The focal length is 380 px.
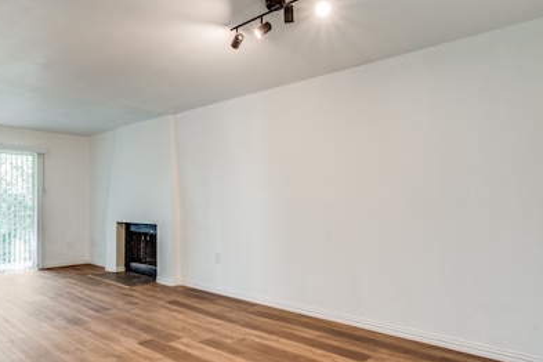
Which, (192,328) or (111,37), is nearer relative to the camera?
(111,37)

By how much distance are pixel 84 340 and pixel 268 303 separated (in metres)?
1.96

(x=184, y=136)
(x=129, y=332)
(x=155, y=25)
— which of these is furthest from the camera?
(x=184, y=136)

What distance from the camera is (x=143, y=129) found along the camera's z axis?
600 cm

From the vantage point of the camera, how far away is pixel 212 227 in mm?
4976

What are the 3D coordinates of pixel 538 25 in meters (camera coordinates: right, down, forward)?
(1.84, -1.07, 2.88)

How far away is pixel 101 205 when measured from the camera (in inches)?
273

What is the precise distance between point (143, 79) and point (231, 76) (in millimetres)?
918

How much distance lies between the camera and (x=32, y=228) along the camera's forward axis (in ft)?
21.2

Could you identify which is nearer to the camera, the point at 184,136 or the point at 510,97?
the point at 510,97

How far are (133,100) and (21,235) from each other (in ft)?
12.1

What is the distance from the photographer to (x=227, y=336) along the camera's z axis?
3.27m

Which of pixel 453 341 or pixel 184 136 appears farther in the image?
pixel 184 136

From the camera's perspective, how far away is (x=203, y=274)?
506 centimetres

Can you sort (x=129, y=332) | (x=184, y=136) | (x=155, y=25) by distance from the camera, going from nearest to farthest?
(x=155, y=25) < (x=129, y=332) < (x=184, y=136)

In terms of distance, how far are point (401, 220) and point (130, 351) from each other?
251cm

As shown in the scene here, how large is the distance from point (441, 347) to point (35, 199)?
21.8 feet

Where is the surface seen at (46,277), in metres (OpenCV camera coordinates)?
(-3.59, 1.53, 5.73)

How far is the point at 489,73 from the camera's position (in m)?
3.05

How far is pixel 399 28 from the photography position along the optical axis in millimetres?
2947

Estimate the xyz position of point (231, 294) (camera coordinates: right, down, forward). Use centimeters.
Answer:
(-52, 144, 467)

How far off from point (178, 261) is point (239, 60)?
307 centimetres

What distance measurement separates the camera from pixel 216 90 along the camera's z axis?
14.4 ft
